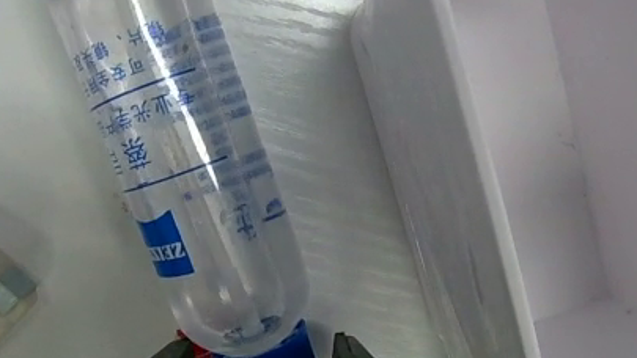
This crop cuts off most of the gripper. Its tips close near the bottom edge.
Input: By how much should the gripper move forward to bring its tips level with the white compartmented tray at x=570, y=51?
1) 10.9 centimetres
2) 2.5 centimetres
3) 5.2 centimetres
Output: 3
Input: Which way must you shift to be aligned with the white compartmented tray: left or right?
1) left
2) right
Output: 2
